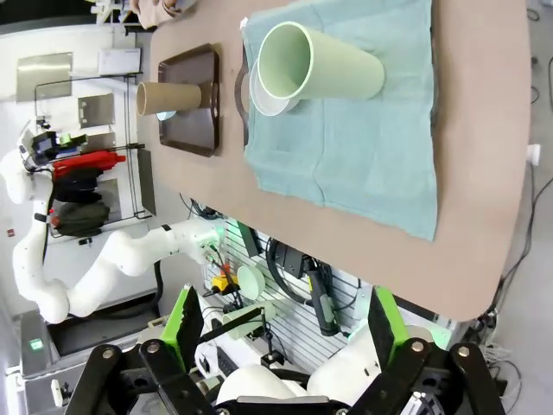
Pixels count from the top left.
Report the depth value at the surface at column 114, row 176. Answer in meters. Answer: about 4.01 meters
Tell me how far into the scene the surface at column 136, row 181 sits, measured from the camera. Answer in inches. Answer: about 167 inches
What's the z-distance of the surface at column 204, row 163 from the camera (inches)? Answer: about 33 inches
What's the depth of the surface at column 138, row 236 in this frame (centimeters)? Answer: about 444 centimeters
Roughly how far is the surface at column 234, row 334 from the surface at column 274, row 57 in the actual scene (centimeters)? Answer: about 80 centimeters
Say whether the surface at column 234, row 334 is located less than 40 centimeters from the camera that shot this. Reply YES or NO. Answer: NO
